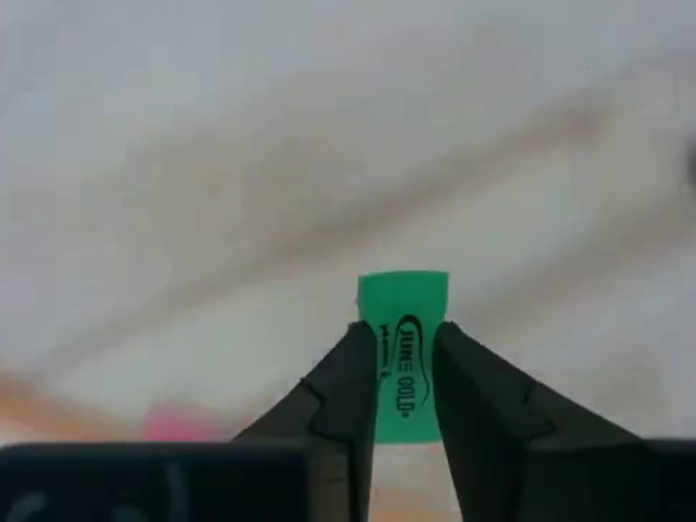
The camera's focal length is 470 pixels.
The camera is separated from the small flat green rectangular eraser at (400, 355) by 0.10 meters.
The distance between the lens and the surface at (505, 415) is 0.06 meters.
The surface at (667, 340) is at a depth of 0.19 meters.
